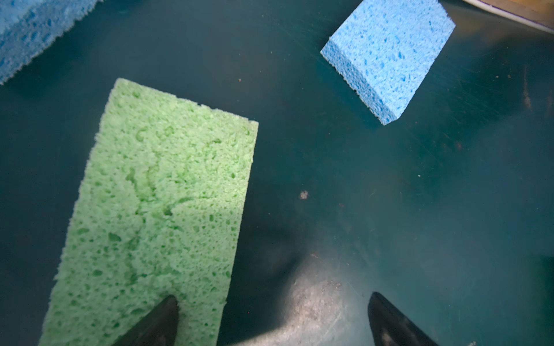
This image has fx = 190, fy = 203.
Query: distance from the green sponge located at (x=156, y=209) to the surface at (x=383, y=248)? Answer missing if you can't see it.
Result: The distance is about 15.1 centimeters.
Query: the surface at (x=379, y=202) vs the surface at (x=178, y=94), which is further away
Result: The surface at (x=379, y=202), it's more distant.
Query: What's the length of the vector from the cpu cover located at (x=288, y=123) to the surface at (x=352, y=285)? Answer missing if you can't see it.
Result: missing
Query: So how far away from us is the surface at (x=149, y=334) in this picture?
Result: The camera is 7.0 centimeters from the surface at (x=149, y=334).
